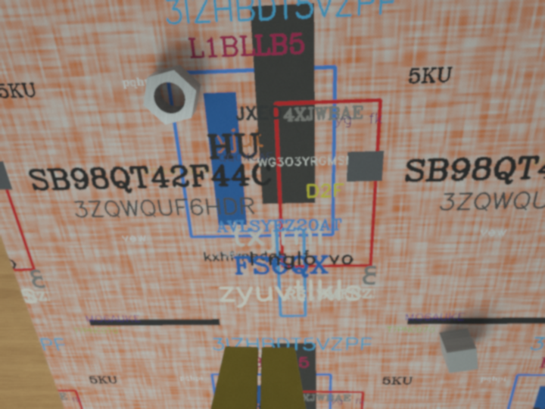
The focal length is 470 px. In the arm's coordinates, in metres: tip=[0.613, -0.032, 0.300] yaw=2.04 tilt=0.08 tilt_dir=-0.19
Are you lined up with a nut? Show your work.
Nut: pixel (163, 106)
Going straight down, the gripper lands at: (282, 117)
Offset right in the image ≈ -0.080 m
Offset up in the image ≈ 0.006 m
Image right, in the arm's axes = (cos(yaw), sin(yaw)) = (cos(2.04), sin(2.04)) = (-0.452, 0.892)
Image up, in the arm's axes = (-sin(yaw), cos(yaw)) = (-0.892, -0.452)
Move = offset right × image right + offset up × image up = -0.080 × (-0.452, 0.892) + 0.006 × (-0.892, -0.452) = (0.031, -0.074) m
Target = tip + move = (0.613, -0.032) + (0.031, -0.074) = (0.644, -0.106) m
Distance to move = √(0.031² + (-0.074)²) = 0.080 m
Lined up (within 0.02 m)? 0.080 ≥ 0.02, so no
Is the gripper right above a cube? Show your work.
Cube: pixel (459, 351)
Going straight down, the gripper lands at: (282, 117)
Offset right in the image ≈ 0.153 m
Offset up in the image ≈ -0.184 m
Image right, in the arm's axes = (cos(yaw), sin(yaw)) = (cos(2.04), sin(2.04)) = (-0.452, 0.892)
Image up, in the arm's axes = (-sin(yaw), cos(yaw)) = (-0.892, -0.452)
Move = offset right × image right + offset up × image up = 0.153 × (-0.452, 0.892) + (-0.184) × (-0.892, -0.452) = (0.095, 0.220) m
Target = tip + move = (0.613, -0.032) + (0.095, 0.220) = (0.708, 0.188) m
Distance to move = √(0.095² + 0.220²) = 0.240 m
Lined up (within 0.02 m)? 0.240 ≥ 0.02, so no
